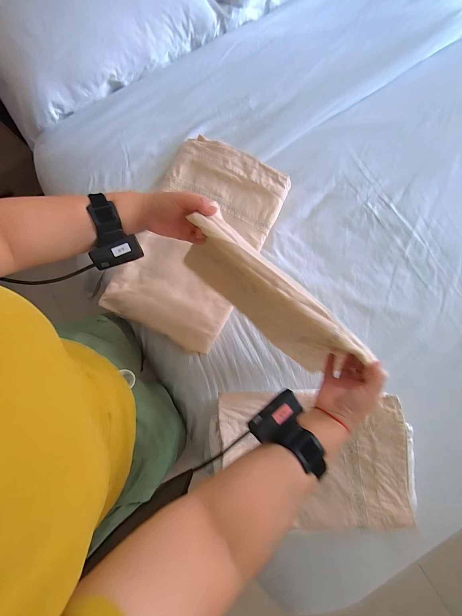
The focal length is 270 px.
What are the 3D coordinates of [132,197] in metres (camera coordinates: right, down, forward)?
(-0.146, -0.163, 0.396)

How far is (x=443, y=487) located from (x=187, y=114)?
4.220ft

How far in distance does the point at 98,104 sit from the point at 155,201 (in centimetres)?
72.0

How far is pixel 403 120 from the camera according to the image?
2.796 ft

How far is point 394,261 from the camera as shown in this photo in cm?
78.3

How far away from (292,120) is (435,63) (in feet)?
1.80

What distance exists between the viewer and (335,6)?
91.8cm

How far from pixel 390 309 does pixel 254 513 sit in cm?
67.1

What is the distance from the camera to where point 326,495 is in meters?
0.59

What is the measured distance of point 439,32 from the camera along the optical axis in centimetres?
89.8

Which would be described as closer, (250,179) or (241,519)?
(241,519)

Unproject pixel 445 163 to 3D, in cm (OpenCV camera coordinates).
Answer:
(67.0, -44.9, 83.6)

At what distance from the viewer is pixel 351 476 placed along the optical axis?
59.6 centimetres

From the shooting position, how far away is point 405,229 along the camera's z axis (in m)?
0.80

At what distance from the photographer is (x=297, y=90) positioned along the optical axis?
0.84 metres

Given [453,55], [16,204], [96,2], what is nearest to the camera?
[16,204]

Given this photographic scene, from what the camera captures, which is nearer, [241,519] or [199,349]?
[241,519]

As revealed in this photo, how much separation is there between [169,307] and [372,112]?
886 mm

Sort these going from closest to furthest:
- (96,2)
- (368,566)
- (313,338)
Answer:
(313,338), (368,566), (96,2)

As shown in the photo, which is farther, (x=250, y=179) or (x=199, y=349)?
(x=250, y=179)

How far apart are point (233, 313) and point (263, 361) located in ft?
0.51

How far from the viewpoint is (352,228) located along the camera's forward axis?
80.5 centimetres

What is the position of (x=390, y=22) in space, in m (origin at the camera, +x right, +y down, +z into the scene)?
(0.544, -0.971, 0.912)
